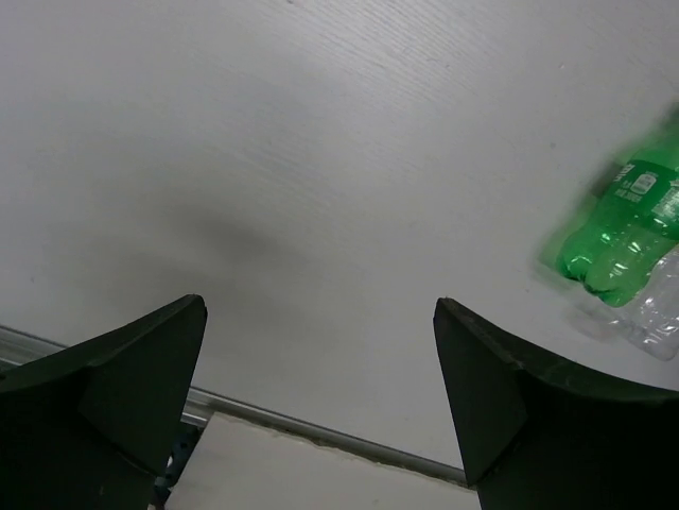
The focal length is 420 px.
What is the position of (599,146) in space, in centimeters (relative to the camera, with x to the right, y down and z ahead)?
(20.4, -8.6, 31.4)

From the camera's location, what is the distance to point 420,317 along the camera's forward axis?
0.352 m

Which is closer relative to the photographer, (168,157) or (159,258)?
(168,157)

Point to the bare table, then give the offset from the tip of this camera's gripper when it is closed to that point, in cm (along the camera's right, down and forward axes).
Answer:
(318,128), offset (-0.3, -10.6, 13.5)

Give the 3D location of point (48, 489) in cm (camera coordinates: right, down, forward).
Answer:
(-5.0, 4.1, 7.3)

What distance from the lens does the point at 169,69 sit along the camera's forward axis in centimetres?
26.0

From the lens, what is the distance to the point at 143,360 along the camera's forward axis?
0.344 ft

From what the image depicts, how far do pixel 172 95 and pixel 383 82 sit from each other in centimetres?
13.8

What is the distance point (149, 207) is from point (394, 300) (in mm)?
199

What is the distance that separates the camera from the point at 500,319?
36.3 cm

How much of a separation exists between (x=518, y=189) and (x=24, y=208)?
0.355 metres

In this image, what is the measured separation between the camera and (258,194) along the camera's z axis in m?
0.297

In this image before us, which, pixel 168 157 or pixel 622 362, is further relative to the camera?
pixel 622 362

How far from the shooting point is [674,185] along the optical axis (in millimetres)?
275

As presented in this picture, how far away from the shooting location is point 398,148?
29.6cm

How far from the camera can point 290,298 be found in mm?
330

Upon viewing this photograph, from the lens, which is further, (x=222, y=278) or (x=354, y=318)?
(x=354, y=318)

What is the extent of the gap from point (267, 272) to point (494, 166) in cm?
18.8
